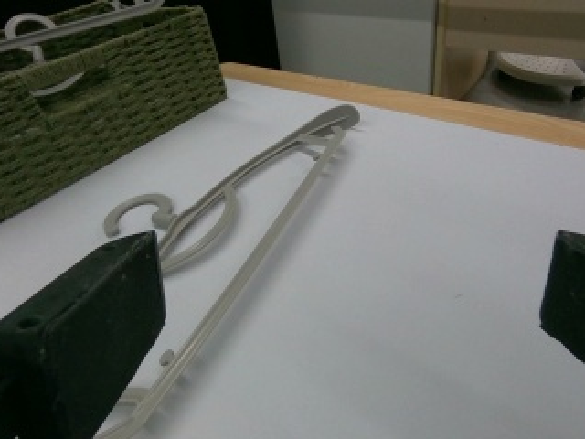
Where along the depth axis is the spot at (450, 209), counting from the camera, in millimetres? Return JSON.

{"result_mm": 326}

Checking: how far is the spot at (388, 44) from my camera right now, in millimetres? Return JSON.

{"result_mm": 1485}

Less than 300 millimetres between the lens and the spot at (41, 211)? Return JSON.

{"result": false}

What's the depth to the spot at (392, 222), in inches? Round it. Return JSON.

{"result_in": 13}

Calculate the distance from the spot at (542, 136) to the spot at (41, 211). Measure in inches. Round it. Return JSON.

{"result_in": 21}

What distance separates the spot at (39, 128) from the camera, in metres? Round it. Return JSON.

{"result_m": 0.42}

